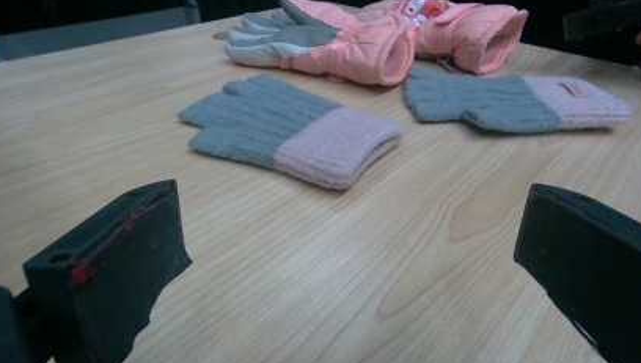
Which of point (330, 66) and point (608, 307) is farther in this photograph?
point (330, 66)

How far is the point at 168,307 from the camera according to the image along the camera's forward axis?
14.0cm

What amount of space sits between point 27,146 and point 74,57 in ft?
0.670

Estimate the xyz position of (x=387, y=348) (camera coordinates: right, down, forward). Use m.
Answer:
(0.025, 0.063, 0.128)

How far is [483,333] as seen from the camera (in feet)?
0.435

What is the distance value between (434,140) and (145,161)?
0.655 ft

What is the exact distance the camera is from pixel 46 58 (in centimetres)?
38.0

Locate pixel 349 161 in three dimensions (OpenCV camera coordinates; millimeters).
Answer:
(17, -12, 201)

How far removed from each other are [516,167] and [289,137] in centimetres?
14.8

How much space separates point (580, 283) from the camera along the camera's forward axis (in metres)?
0.071

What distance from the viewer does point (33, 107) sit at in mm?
284

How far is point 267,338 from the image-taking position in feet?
0.427

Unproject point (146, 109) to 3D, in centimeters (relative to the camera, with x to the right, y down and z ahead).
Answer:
(-14.5, -6.0, 28.2)

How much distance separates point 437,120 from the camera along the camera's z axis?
265mm

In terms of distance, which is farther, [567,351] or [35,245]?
[35,245]

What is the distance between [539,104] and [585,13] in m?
0.127

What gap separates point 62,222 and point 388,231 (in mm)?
172

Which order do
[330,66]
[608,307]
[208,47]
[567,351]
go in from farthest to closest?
[208,47] > [330,66] > [567,351] > [608,307]

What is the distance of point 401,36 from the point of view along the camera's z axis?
0.322 meters

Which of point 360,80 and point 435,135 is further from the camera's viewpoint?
point 360,80

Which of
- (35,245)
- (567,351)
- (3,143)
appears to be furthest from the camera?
(3,143)

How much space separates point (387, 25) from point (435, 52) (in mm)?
77

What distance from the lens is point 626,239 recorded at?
0.062m
